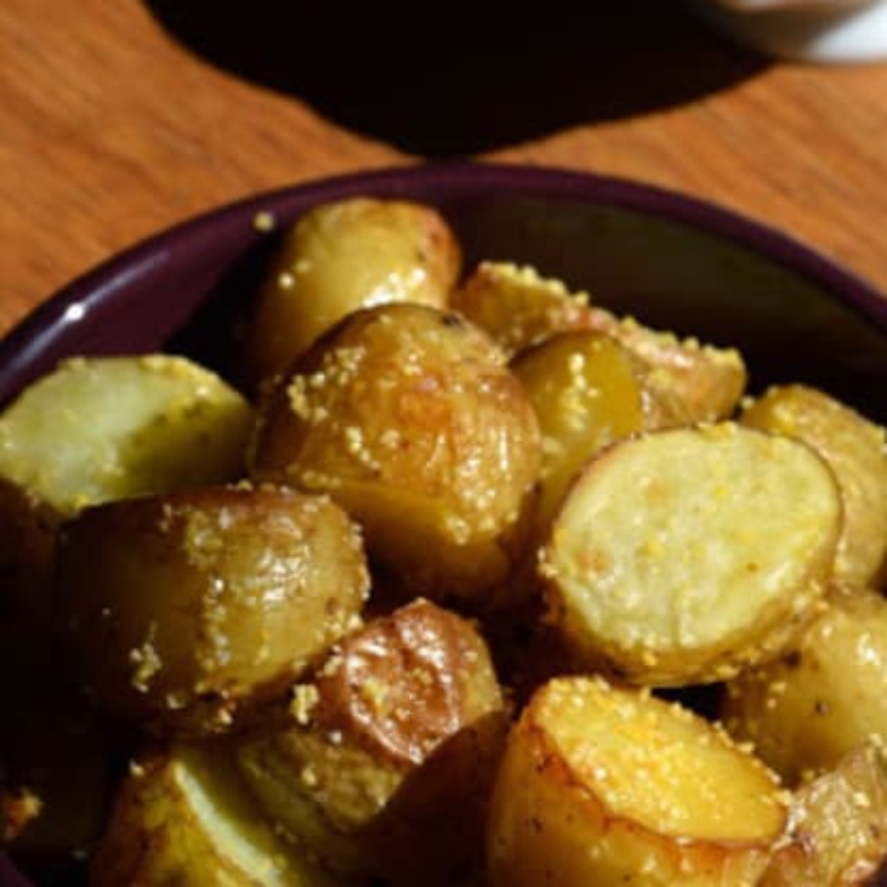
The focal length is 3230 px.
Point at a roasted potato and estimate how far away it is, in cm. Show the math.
Position in the image: (203, 600)
Opposite edges: (65, 636), (363, 557)
Size in pixels = √((363 - 65)² + (636 - 557)²) = 308 px
Real size ≈ 3.7 cm
Distance from the camera = focal length × real size / size in pixels = 3230 × 3.7 / 308 = 38.8 cm
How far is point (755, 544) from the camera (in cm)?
40.2
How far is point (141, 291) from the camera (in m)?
0.45
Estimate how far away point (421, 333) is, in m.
0.42
